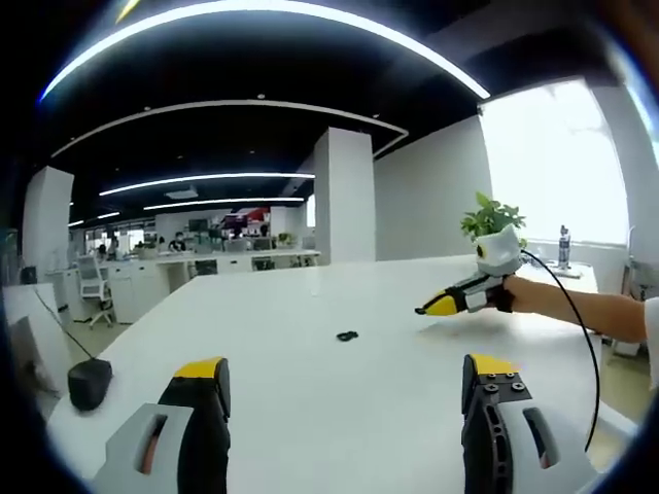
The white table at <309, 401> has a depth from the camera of 17.6 centimeters.
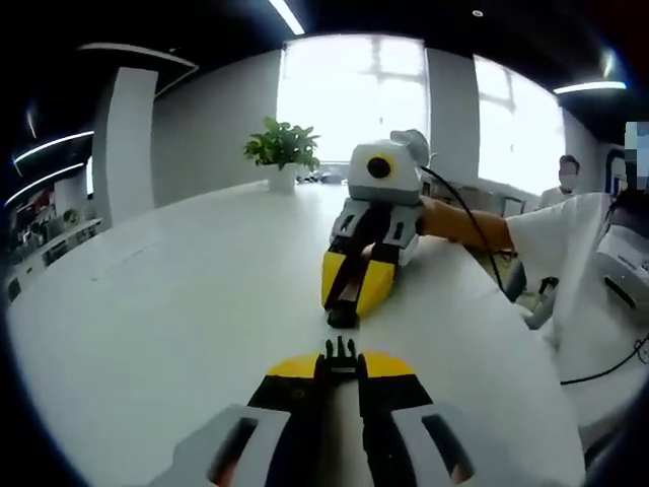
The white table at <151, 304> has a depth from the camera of 16.9 centimeters.
